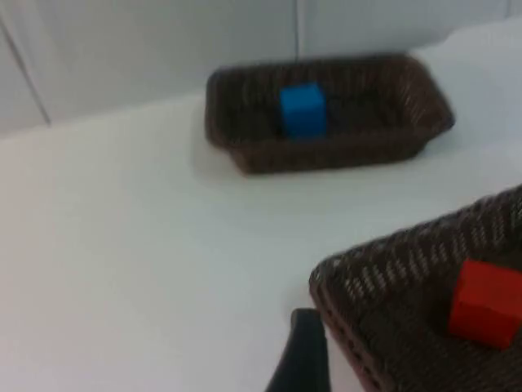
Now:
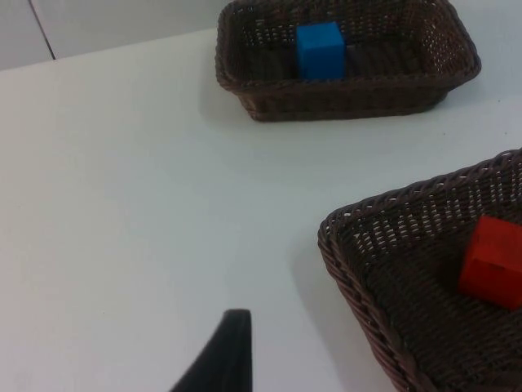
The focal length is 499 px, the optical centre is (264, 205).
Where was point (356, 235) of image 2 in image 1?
[347, 282]
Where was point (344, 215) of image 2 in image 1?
[333, 263]
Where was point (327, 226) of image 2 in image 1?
[317, 275]
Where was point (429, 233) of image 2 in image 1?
[417, 276]
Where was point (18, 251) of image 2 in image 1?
[15, 312]
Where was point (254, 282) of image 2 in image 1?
[249, 334]
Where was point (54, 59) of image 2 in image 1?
[49, 123]
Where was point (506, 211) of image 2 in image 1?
[490, 254]
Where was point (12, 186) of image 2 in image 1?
[9, 249]
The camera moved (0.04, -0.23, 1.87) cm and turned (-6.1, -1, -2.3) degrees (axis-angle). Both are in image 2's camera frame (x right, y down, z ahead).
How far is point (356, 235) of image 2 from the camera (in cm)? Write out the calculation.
Match in image 1: (347, 282)
Lens distortion: small
Without the rotation = (347, 282) rotated by (6.1, 1, 2.3) degrees = (353, 232)
Disparity in x = 353 - 356 = -3 px, too small to triangulate
Depth by eye ~ 44.6 cm
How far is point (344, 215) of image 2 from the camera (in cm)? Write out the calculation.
Match in image 1: (333, 263)
Lens distortion: small
Without the rotation = (333, 263) rotated by (6.1, 1, 2.3) degrees = (340, 213)
Disparity in x = 340 - 344 = -4 px, too small to triangulate
Depth by eye ~ 43.4 cm
